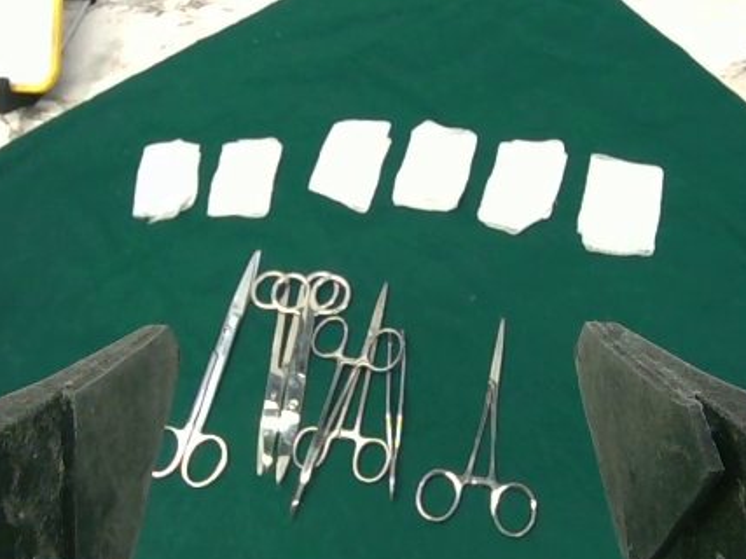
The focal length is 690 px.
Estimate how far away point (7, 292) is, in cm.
50.1
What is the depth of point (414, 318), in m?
0.44
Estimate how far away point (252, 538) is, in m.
0.39
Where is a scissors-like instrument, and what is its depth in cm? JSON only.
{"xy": [301, 297], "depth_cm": 46.0}
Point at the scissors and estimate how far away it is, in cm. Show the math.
Pixel: (187, 437)
Edge pixels: (186, 480), (236, 289)
Size in the image = √((236 − 186)² + (480 − 289)²) = 197 px
True size ≈ 12.6 cm
Depth = focal length × true size / size in the image = 690 × 12.6 / 197 = 44.1 cm
